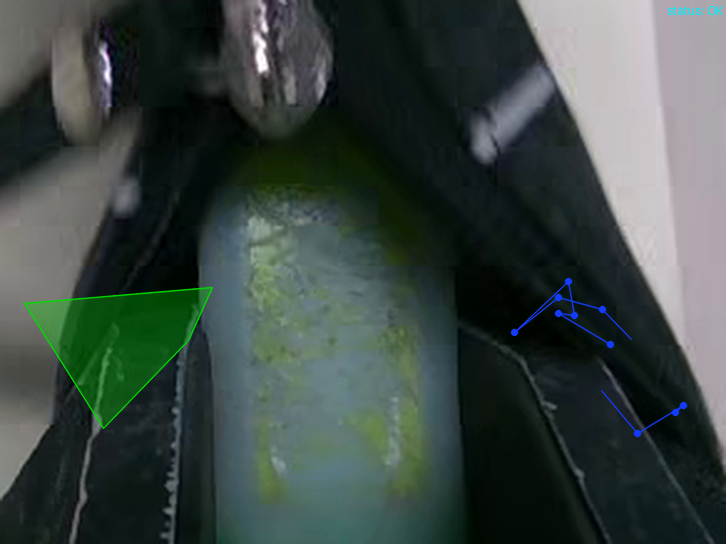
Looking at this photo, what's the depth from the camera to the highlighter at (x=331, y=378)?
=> It's 87 mm away.
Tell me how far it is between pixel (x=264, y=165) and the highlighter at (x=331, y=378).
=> Roughly 21 mm.
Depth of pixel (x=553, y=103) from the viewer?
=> The depth is 92 mm.
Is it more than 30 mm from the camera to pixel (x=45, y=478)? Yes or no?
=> Yes
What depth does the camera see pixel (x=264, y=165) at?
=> Looks like 91 mm.
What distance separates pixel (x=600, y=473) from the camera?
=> Close to 69 mm.
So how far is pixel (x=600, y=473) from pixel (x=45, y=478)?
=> They're about 37 mm apart.
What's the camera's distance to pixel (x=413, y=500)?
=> The depth is 85 mm.
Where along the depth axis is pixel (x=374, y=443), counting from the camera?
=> The camera is 86 mm from pixel (x=374, y=443).
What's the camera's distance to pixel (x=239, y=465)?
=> It's 85 mm away.
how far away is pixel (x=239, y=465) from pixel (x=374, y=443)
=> About 12 mm apart.
